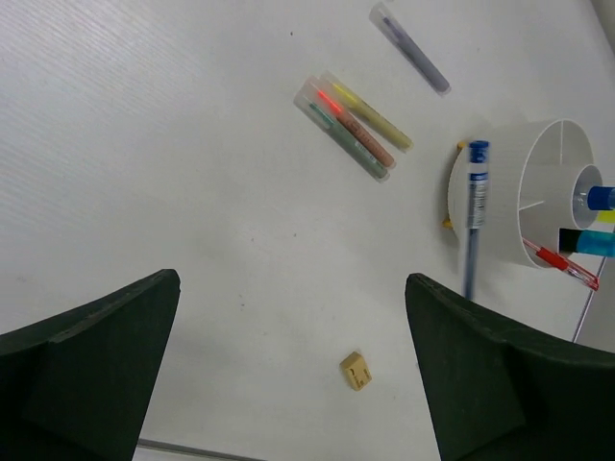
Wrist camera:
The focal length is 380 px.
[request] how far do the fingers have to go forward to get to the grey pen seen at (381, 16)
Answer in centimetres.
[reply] About 29.0 centimetres, forward only.
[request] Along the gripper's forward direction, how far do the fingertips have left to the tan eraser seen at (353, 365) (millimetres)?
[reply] About 54 millimetres, forward only.
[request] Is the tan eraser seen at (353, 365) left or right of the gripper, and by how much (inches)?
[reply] Close to 2.1 inches right.
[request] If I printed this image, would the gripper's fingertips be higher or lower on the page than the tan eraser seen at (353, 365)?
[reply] In the image, the gripper's fingertips appear higher than the tan eraser seen at (353, 365).
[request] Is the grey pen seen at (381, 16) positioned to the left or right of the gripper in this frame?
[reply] Easy: right.
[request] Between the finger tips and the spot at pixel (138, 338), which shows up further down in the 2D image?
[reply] In the 2D image, the spot at pixel (138, 338) appears further down.
